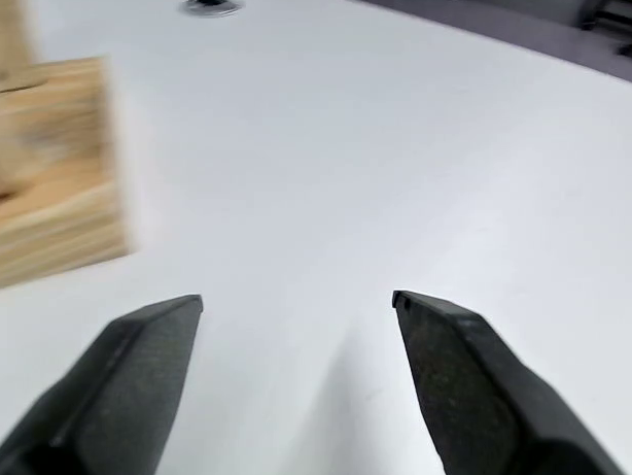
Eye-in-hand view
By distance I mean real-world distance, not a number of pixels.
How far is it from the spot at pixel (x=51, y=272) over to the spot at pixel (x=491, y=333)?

Close to 182 mm.

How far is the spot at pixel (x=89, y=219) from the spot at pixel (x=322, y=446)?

My estimate is 140 mm.

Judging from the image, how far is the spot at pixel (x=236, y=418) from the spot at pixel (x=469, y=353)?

Just about 89 mm.

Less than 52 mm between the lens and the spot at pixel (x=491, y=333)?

no

